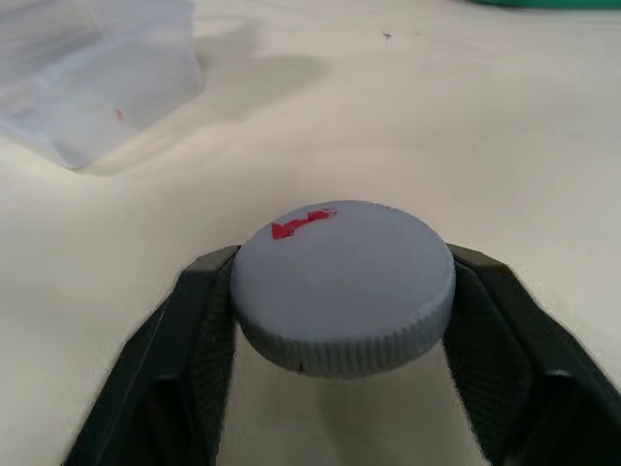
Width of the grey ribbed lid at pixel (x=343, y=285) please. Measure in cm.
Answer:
4.5 cm.
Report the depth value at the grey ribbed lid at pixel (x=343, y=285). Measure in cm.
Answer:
7.5 cm.
